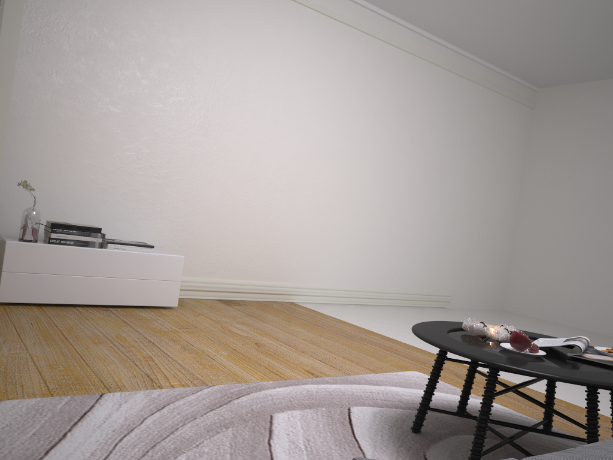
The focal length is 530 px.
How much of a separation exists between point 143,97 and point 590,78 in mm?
5611

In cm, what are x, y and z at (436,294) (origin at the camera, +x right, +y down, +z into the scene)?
(138, 81, 670)

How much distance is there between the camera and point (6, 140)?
12.4ft

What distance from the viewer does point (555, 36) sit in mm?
5738

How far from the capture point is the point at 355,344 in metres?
3.81

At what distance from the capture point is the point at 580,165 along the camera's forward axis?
698cm

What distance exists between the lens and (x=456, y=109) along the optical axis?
6627 mm

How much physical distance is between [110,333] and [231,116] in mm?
2390

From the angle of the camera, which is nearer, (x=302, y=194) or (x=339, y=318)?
(x=339, y=318)

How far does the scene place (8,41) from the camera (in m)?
3.60

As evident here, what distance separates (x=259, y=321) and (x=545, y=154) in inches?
203

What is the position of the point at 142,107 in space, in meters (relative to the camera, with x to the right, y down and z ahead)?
(-1.51, -1.01, 4.34)

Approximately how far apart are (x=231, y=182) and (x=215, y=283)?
93 centimetres

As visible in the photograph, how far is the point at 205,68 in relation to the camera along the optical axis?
4.63 metres

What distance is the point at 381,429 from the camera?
217cm

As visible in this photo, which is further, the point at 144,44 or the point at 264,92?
the point at 264,92

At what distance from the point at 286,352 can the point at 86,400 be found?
1.42 metres

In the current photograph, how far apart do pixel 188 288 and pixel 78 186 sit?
1250mm

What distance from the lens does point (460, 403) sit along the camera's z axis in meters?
2.48

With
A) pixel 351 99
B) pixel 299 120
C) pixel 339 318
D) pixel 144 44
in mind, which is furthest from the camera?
pixel 351 99

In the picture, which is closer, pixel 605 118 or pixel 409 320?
pixel 409 320

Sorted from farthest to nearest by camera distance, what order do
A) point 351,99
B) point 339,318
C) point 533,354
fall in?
1. point 351,99
2. point 339,318
3. point 533,354

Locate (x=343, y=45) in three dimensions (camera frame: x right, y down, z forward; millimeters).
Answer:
(167, -1914, 5498)
